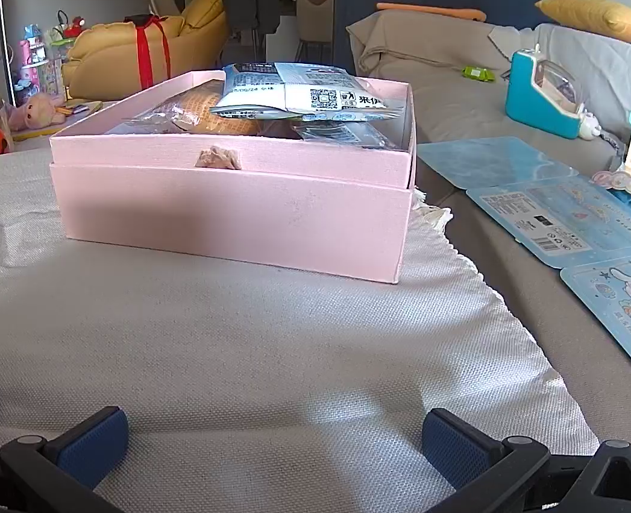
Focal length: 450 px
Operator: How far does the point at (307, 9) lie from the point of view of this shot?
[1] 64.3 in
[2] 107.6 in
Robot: 2
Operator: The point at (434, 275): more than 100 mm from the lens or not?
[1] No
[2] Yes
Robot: 2
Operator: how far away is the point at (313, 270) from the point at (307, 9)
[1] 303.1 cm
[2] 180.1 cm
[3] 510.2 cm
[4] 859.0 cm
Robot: 1
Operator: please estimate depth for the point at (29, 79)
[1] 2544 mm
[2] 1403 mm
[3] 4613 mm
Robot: 1
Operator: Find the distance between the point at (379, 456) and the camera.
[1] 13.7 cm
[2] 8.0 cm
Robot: 1
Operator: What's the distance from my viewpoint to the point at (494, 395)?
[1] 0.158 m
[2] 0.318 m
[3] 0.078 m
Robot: 1
